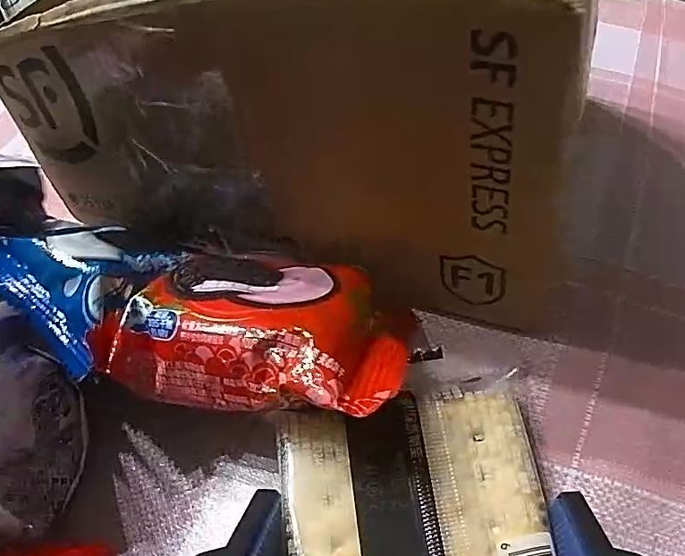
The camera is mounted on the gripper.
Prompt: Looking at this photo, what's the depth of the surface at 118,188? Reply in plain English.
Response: The camera is separated from the surface at 118,188 by 20.7 cm.

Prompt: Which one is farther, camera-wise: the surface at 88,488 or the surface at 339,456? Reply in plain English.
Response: Between the surface at 88,488 and the surface at 339,456, the one lying at greater depth is the surface at 88,488.

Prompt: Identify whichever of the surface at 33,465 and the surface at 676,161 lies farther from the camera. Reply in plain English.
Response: From the camera's viewpoint, the farther of the surface at 33,465 and the surface at 676,161 is the surface at 676,161.

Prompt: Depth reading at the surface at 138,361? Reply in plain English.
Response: Along the camera's viewing axis, the surface at 138,361 is 13.3 cm out.

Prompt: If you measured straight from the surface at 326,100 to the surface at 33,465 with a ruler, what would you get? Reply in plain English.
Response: As the crow flies, the surface at 326,100 to the surface at 33,465 is 13.7 cm.

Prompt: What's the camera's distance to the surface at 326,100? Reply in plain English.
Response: The z-distance from the camera to the surface at 326,100 is 13.3 cm.

